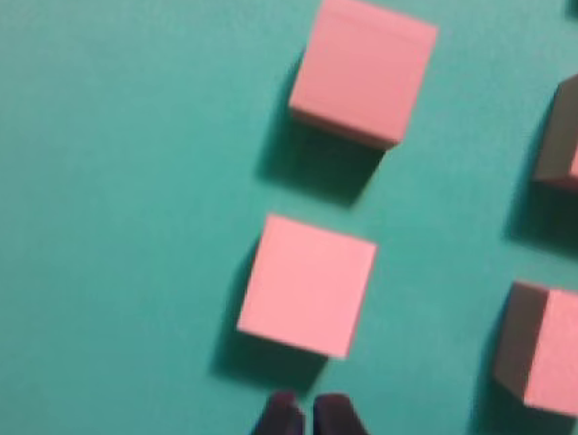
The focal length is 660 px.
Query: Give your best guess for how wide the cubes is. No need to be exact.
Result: around 3 centimetres
